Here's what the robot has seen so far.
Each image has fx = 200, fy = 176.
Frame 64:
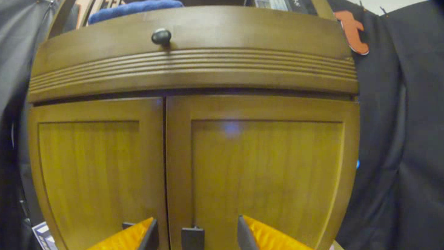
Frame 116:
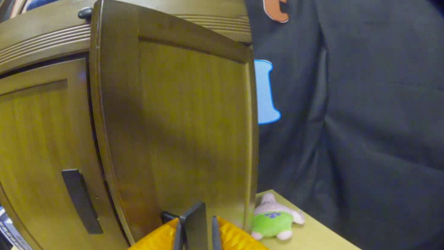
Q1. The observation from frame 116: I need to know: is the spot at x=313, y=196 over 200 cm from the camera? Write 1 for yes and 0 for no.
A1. 0

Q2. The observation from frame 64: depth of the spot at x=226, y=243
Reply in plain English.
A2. The spot at x=226, y=243 appears at a camera distance of 22.1 cm.

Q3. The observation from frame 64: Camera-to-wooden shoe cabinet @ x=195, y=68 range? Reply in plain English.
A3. The wooden shoe cabinet @ x=195, y=68 lies at roughly 21.4 cm from the camera.

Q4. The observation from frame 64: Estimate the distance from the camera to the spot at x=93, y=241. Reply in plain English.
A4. Measured from the camera, the spot at x=93, y=241 is 20.7 cm away.

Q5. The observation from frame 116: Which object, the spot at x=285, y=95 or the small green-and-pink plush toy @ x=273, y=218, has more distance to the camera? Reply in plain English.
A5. Depth comparison of the spot at x=285, y=95 and the small green-and-pink plush toy @ x=273, y=218: the farther is the spot at x=285, y=95.

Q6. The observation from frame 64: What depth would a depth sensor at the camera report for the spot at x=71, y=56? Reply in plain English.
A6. The z-distance from the camera to the spot at x=71, y=56 is 21.0 cm.

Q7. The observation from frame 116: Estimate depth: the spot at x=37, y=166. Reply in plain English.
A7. The picture puts the spot at x=37, y=166 at a depth of 20.1 cm.

